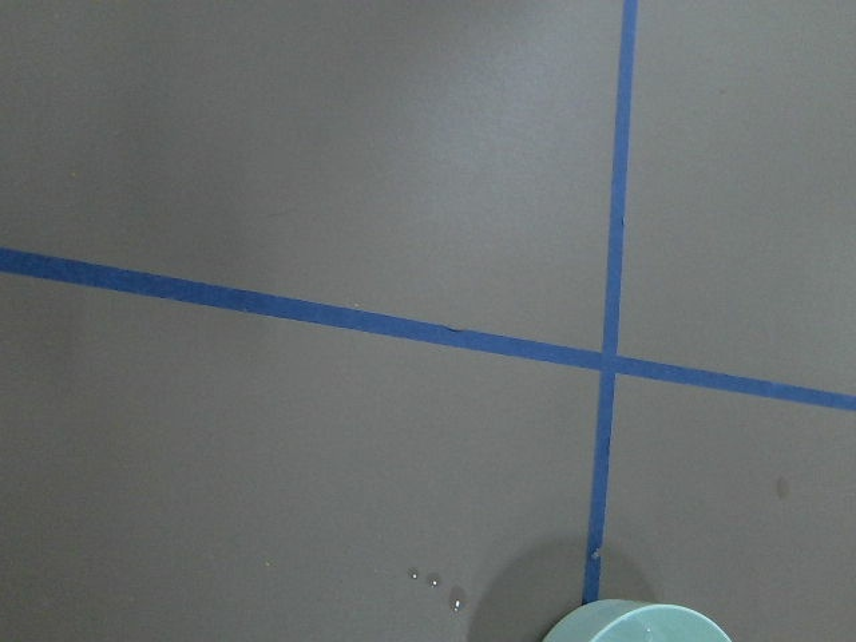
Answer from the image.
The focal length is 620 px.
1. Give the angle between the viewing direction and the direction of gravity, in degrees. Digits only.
19
